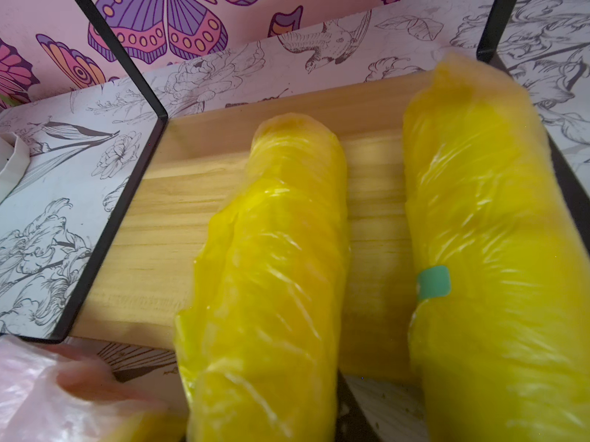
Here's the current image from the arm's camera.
Okay, the spot at x=243, y=84 versus the shelf @ x=167, y=214: which one's closer to the camera? Return JSON. -> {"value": "shelf @ x=167, y=214"}
Next, the distance between the shelf @ x=167, y=214 and the spot at x=381, y=343. (in millimetres) Return JSON. -> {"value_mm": 162}
Work out how far the spot at x=310, y=216 is from the camera's viewpoint. (in millimetres) Return JSON. -> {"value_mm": 97}
Estimate depth: the spot at x=169, y=144. (in millimetres) Return JSON. -> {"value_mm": 230}
